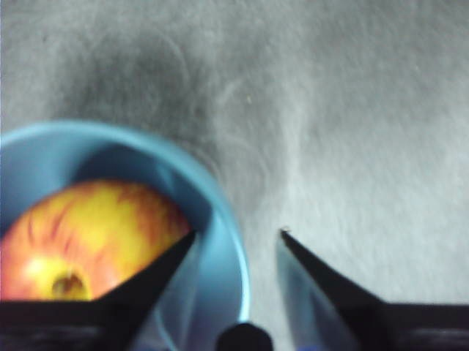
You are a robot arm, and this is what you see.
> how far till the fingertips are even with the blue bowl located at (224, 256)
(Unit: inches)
0.4
